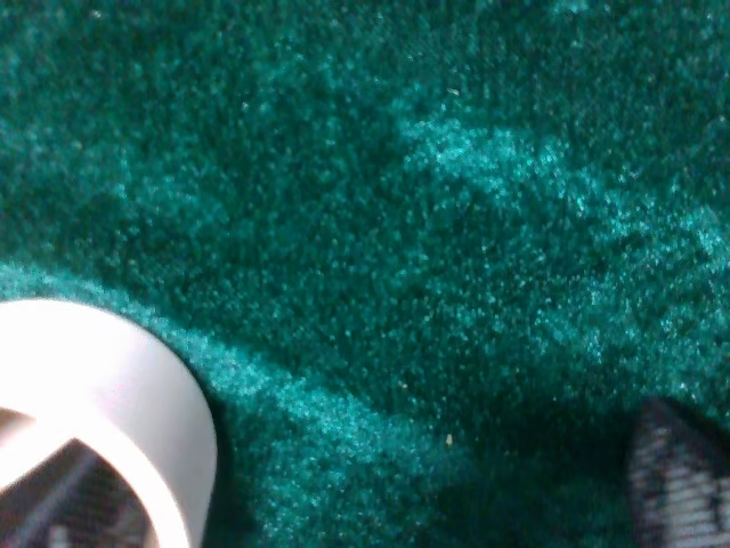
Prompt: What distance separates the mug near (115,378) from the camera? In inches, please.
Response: 3.8 in

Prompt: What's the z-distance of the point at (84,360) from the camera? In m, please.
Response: 0.094 m

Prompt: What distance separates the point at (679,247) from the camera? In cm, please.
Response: 12.3 cm

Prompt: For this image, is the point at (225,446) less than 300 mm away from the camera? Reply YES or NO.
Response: YES

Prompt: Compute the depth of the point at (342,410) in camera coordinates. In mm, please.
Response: 125 mm

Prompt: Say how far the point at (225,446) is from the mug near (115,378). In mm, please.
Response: 36 mm

